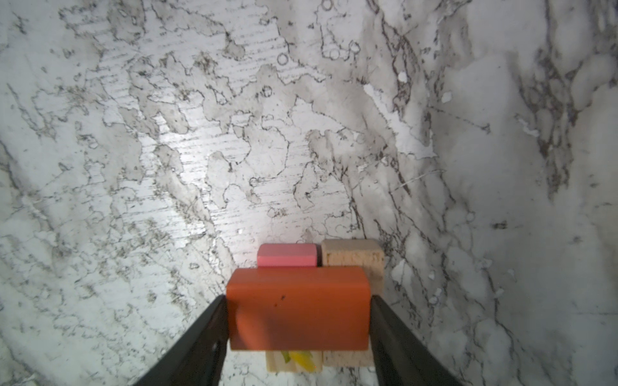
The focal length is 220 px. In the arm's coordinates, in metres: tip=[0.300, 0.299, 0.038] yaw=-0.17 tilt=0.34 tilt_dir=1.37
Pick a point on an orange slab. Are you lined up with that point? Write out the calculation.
Orange slab: pixel (293, 308)
Where the gripper would land: (297, 308)
Gap right in the image ≈ -0.002 m
Gap up in the image ≈ 0.003 m
Image right, in the arm's axes = (cos(yaw), sin(yaw)) = (cos(-0.17), sin(-0.17)) = (0.986, -0.169)
Image up, in the arm's axes = (-sin(yaw), cos(yaw)) = (0.169, 0.986)
Move = gap right × image right + gap up × image up = -0.002 × (0.986, -0.169) + 0.003 × (0.169, 0.986) = (-0.001, 0.003) m
New position = tip + move = (0.300, 0.299) + (-0.001, 0.003) = (0.299, 0.302) m
Length of the move = √((-0.001)² + 0.003²) = 0.003 m
Lined up (within 0.02 m)? 0.003 < 0.02, so yes
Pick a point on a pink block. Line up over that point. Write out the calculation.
Pink block: pixel (275, 255)
Where the gripper would land: (297, 308)
Gap right in the image ≈ -0.010 m
Gap up in the image ≈ 0.018 m
Image right, in the arm's axes = (cos(yaw), sin(yaw)) = (cos(-0.17), sin(-0.17)) = (0.986, -0.169)
Image up, in the arm's axes = (-sin(yaw), cos(yaw)) = (0.169, 0.986)
Move = gap right × image right + gap up × image up = -0.010 × (0.986, -0.169) + 0.018 × (0.169, 0.986) = (-0.007, 0.019) m
New position = tip + move = (0.300, 0.299) + (-0.007, 0.019) = (0.293, 0.318) m
Length of the move = √((-0.007)² + 0.019²) = 0.02025 m
Lined up already (within 0.02 m)? 0.02025 ≥ 0.02, so no
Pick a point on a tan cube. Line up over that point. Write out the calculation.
Tan cube: pixel (342, 252)
Where the gripper would land: (297, 308)
Gap right in the image ≈ 0.021 m
Gap up in the image ≈ 0.019 m
Image right, in the arm's axes = (cos(yaw), sin(yaw)) = (cos(-0.17), sin(-0.17)) = (0.986, -0.169)
Image up, in the arm's axes = (-sin(yaw), cos(yaw)) = (0.169, 0.986)
Move = gap right × image right + gap up × image up = 0.021 × (0.986, -0.169) + 0.019 × (0.169, 0.986) = (0.024, 0.015) m
New position = tip + move = (0.300, 0.299) + (0.024, 0.015) = (0.324, 0.314) m
Length of the move = √(0.024² + 0.015²) = 0.028 m
Lined up already (within 0.02 m)? 0.028 ≥ 0.02, so no
